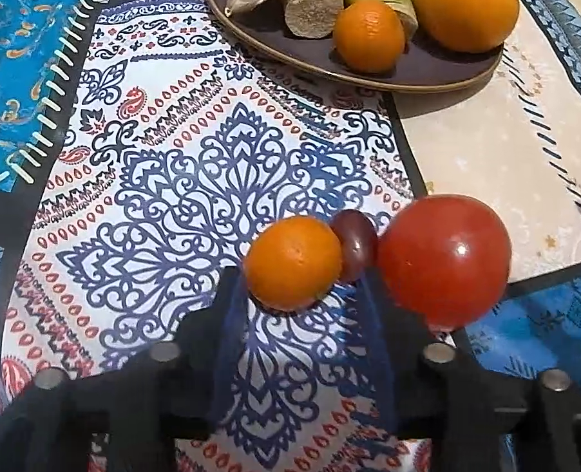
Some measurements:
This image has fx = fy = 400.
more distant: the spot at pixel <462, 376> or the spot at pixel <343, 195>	spot at pixel <343, 195>
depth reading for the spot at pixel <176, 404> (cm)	7
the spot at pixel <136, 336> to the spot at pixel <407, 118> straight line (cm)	16
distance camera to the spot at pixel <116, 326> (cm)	13
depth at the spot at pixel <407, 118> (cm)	19
